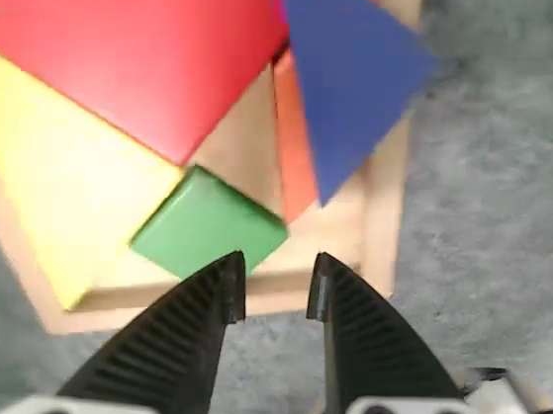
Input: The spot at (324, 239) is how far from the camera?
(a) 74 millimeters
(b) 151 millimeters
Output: b
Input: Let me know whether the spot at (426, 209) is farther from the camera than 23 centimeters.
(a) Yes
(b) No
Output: b
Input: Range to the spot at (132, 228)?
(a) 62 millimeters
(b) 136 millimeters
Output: b
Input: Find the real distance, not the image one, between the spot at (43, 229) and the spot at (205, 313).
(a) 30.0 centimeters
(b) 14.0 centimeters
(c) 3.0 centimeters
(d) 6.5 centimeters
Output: d
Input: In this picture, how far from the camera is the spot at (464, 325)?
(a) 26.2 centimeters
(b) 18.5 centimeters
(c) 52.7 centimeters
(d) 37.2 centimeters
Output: b
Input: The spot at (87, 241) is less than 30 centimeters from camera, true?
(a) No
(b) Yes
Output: b
